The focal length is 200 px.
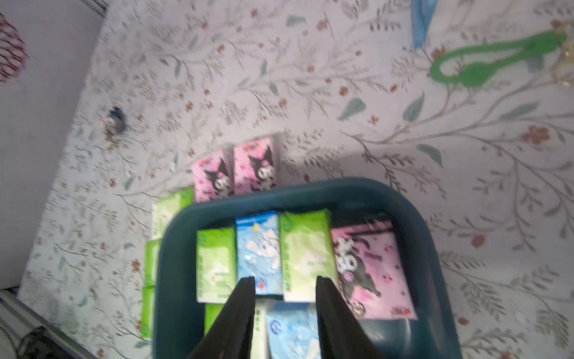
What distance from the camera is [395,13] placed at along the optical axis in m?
0.232

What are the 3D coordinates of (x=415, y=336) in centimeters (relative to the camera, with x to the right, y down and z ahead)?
(10.7, 12.2, 16.4)

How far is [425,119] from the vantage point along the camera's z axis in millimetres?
198

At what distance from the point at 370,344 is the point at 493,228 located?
178mm

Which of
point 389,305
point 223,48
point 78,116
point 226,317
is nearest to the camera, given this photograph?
point 226,317

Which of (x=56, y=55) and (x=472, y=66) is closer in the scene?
(x=472, y=66)

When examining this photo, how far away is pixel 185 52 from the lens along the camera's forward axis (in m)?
0.373

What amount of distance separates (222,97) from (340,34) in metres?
0.185

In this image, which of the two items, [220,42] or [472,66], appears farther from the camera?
[220,42]

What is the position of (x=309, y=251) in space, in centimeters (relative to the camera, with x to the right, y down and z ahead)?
(2.3, 6.4, 18.2)

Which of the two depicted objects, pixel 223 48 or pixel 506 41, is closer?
pixel 506 41

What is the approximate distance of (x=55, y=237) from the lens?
41.7cm

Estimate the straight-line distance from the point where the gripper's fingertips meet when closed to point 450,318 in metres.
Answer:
0.099

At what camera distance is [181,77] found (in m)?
0.363

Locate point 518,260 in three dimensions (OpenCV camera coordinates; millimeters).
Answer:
(180, 61, 154)

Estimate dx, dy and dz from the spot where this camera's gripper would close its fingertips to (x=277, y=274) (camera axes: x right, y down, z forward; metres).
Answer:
(-0.007, 0.036, 0.096)

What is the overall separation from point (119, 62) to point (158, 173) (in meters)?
0.324

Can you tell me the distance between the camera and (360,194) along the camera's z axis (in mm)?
170

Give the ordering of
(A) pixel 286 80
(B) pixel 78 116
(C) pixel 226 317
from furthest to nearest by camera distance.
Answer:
(B) pixel 78 116 > (A) pixel 286 80 > (C) pixel 226 317

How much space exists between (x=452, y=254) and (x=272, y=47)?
312 mm

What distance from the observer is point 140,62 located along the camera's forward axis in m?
0.429

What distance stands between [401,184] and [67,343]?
0.557m

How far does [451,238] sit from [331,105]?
170 mm

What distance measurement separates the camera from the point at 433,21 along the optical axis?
0.690 ft

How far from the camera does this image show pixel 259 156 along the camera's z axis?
0.231 m

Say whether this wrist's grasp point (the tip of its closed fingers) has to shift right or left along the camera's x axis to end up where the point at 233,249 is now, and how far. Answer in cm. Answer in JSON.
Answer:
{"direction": "left", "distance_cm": 5.5}

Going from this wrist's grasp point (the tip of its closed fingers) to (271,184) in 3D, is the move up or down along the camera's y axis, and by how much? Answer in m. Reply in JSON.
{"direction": "up", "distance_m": 0.042}
